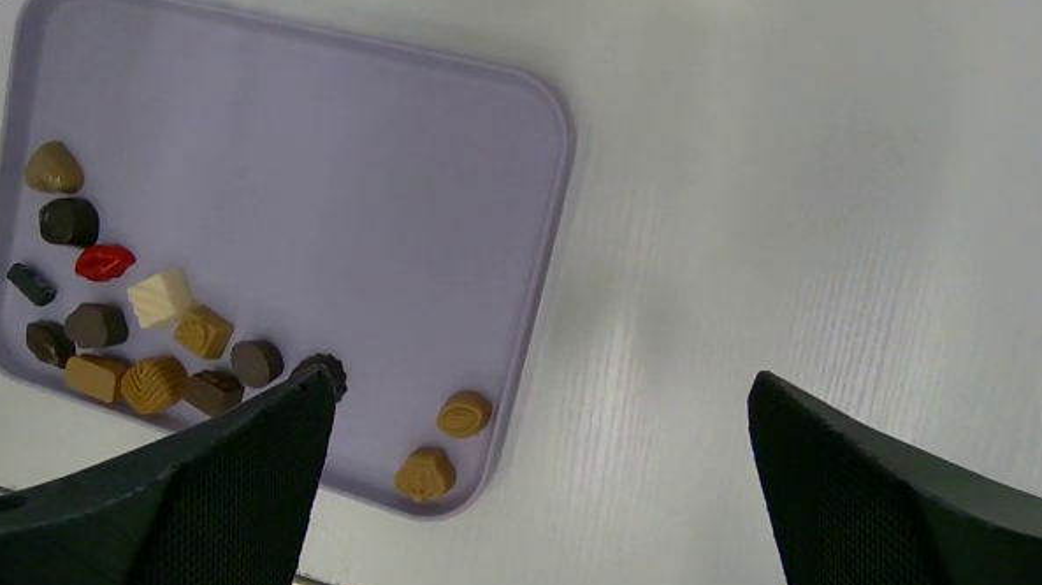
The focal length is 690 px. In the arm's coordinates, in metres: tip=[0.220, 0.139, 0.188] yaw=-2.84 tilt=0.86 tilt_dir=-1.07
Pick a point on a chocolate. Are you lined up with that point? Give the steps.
Chocolate: at (69, 218)
Spot straight below the gripper: (628, 326)
Offset right in the picture ≈ -0.293 m
Offset up in the picture ≈ 0.051 m
Picture right, in the arm's axes = (cos(yaw), sin(yaw)) = (cos(-2.84), sin(-2.84)) = (-0.955, -0.297)
Picture up, in the arm's axes = (-sin(yaw), cos(yaw)) = (0.297, -0.955)
Move = offset right · picture right + offset up · picture up = -0.293 · (-0.955, -0.297) + 0.051 · (0.297, -0.955) = (0.295, 0.038) m
Target = tip + move = (0.220, 0.139) + (0.295, 0.038) = (0.515, 0.177) m
Length of the move = √(0.295² + 0.038²) = 0.297 m
Lined up (within 0.02 m)? 0.297 ≥ 0.02, so no
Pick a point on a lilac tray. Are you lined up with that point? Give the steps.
Lilac tray: at (350, 195)
Spot straight below the gripper: (628, 326)
Offset right in the picture ≈ -0.138 m
Offset up in the picture ≈ 0.062 m
Picture right, in the arm's axes = (cos(yaw), sin(yaw)) = (cos(-2.84), sin(-2.84)) = (-0.955, -0.297)
Picture up, in the arm's axes = (-sin(yaw), cos(yaw)) = (0.297, -0.955)
Move = offset right · picture right + offset up · picture up = -0.138 · (-0.955, -0.297) + 0.062 · (0.297, -0.955) = (0.150, -0.018) m
Target = tip + move = (0.220, 0.139) + (0.150, -0.018) = (0.370, 0.121) m
Length of the move = √(0.150² + (-0.018)²) = 0.151 m
Lined up (within 0.02 m)? 0.151 ≥ 0.02, so no
